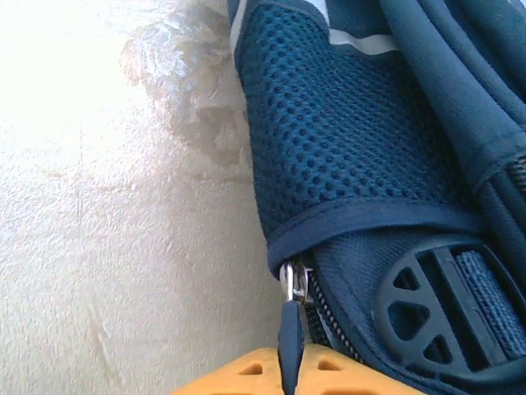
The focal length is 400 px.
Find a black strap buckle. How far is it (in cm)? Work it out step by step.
Position in the image: (437, 320)
Endpoints: (412, 250), (492, 384)
Apparent size = sqrt((492 - 412)^2 + (384 - 250)^2) = 156 px
Real size: about 3.2 cm
Distance = focal length * real size / apparent size = 400 * 3.2 / 156 = 8.2 cm
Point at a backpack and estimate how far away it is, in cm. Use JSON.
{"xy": [431, 118], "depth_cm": 10.8}
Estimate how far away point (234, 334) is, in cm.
13.1
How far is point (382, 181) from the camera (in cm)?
9.3
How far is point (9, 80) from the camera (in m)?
0.122
